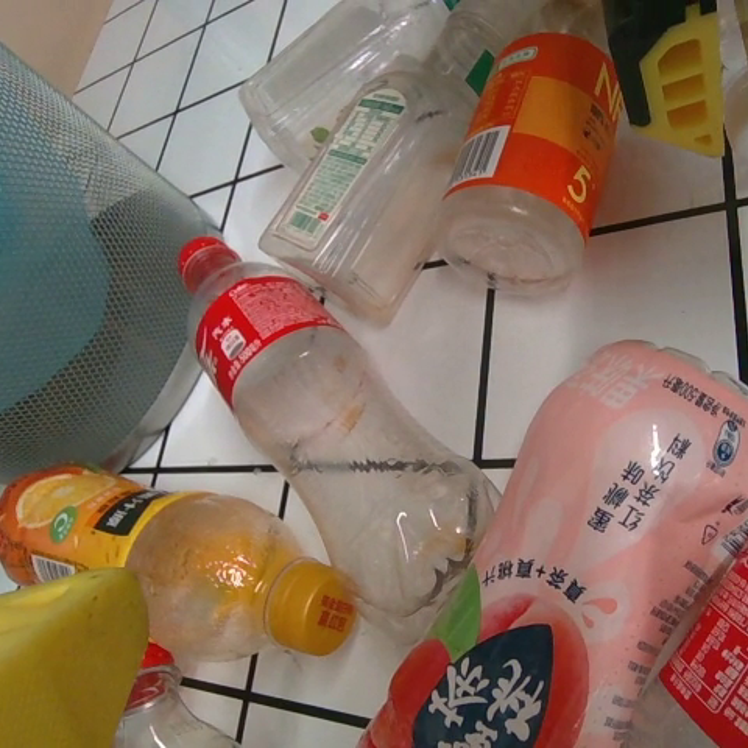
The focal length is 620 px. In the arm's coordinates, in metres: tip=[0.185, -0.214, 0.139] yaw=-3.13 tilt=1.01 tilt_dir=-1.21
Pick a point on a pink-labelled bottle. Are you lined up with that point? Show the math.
Pink-labelled bottle: pixel (599, 547)
Going straight down, the gripper lands at: (591, 632)
Gap right in the picture ≈ 0.005 m
Gap up in the picture ≈ 0.019 m
Picture right, in the arm's axes = (cos(yaw), sin(yaw)) = (cos(-3.13), sin(-3.13)) = (-1.000, -0.012)
Picture up, in the arm's axes = (-sin(yaw), cos(yaw)) = (0.012, -1.000)
Move = gap right · picture right + gap up · picture up = 0.005 · (-1.000, -0.012) + 0.019 · (0.012, -1.000) = (-0.005, -0.019) m
Target = tip + move = (0.185, -0.214) + (-0.005, -0.019) = (0.180, -0.233) m
Length of the move = √((-0.005)² + (-0.019)²) = 0.01965 m
Lined up (within 0.02 m)? 0.01965 < 0.02, so yes
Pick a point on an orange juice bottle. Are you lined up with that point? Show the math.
Orange juice bottle: pixel (178, 561)
Going straight down, the gripper lands at: (591, 632)
Gap right in the picture ≈ -0.163 m
Gap up in the picture ≈ 0.030 m
Picture right, in the arm's axes = (cos(yaw), sin(yaw)) = (cos(-3.13), sin(-3.13)) = (-1.000, -0.012)
Picture up, in the arm's axes = (-sin(yaw), cos(yaw)) = (0.012, -1.000)
Move = gap right · picture right + gap up · picture up = -0.163 · (-1.000, -0.012) + 0.030 · (0.012, -1.000) = (0.163, -0.028) m
Target = tip + move = (0.185, -0.214) + (0.163, -0.028) = (0.348, -0.242) m
Length of the move = √(0.163² + (-0.028)²) = 0.165 m
Lined up (within 0.02 m)? 0.165 ≥ 0.02, so no
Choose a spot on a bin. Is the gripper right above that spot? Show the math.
Bin: pixel (39, 265)
Going straight down, the gripper lands at: (591, 632)
Gap right in the picture ≈ -0.208 m
Gap up in the picture ≈ 0.147 m
Picture right, in the arm's axes = (cos(yaw), sin(yaw)) = (cos(-3.13), sin(-3.13)) = (-1.000, -0.012)
Picture up, in the arm's axes = (-sin(yaw), cos(yaw)) = (0.012, -1.000)
Move = gap right · picture right + gap up · picture up = -0.208 · (-1.000, -0.012) + 0.147 · (0.012, -1.000) = (0.210, -0.145) m
Target = tip + move = (0.185, -0.214) + (0.210, -0.145) = (0.395, -0.359) m
Length of the move = √(0.210² + (-0.145)²) = 0.255 m
Lined up (within 0.02 m)? 0.255 ≥ 0.02, so no
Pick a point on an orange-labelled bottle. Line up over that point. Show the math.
Orange-labelled bottle: pixel (544, 148)
Going straight down, the gripper lands at: (591, 632)
Gap right in the picture ≈ 0.001 m
Gap up in the picture ≈ 0.158 m
Picture right, in the arm's axes = (cos(yaw), sin(yaw)) = (cos(-3.13), sin(-3.13)) = (-1.000, -0.012)
Picture up, in the arm's axes = (-sin(yaw), cos(yaw)) = (0.012, -1.000)
Move = gap right · picture right + gap up · picture up = 0.001 · (-1.000, -0.012) + 0.158 · (0.012, -1.000) = (0.001, -0.158) m
Target = tip + move = (0.185, -0.214) + (0.001, -0.158) = (0.186, -0.372) m
Length of the move = √(0.001² + (-0.158)²) = 0.158 m
Lined up before the move (within 0.02 m)? 0.158 ≥ 0.02, so no
